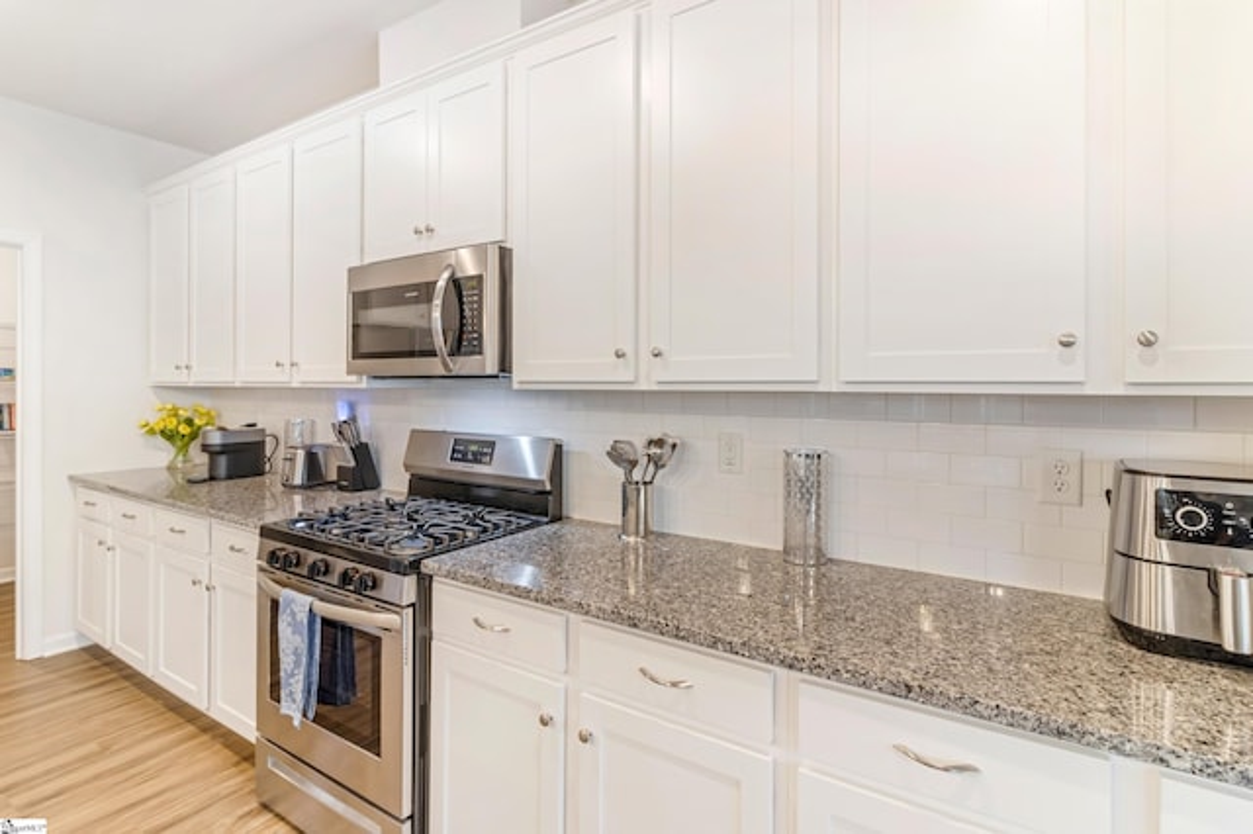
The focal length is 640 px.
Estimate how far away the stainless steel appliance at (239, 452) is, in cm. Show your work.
Endpoints: (200, 448), (278, 448)
Actual span ≈ 37.9 cm
Apparent span = 278 − 200 = 78 px
Depth = focal length × actual span / apparent span = 640 × 37.9 / 78 = 311.0 cm
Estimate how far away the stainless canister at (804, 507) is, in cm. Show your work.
Endpoints: (804, 448), (804, 566)
Actual span ≈ 30.8 cm
Apparent span = 566 − 448 = 118 px
Depth = focal length × actual span / apparent span = 640 × 30.8 / 118 = 167.1 cm
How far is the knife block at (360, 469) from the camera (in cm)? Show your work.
Endpoints: (360, 442), (359, 491)
Actual span ≈ 21.4 cm
Apparent span = √((360 − 359)² + (491 − 442)²) = 49 px
Depth = focal length × actual span / apparent span = 640 × 21.4 / 49 = 279.5 cm
